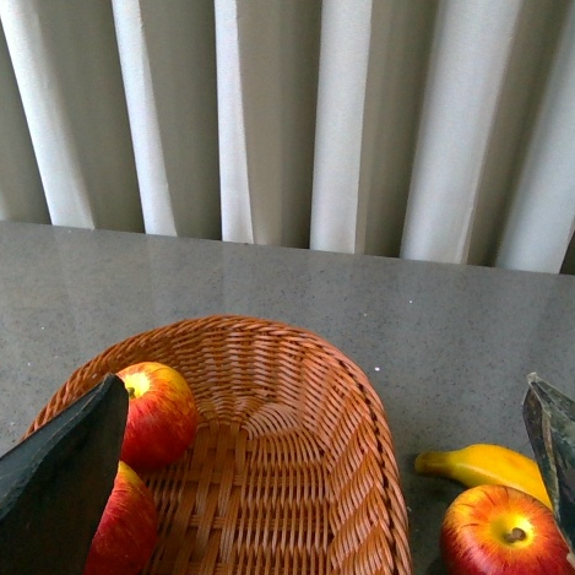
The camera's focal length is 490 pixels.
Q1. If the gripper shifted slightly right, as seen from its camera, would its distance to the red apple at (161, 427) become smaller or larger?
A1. Larger

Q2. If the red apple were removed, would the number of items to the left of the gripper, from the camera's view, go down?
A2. Yes

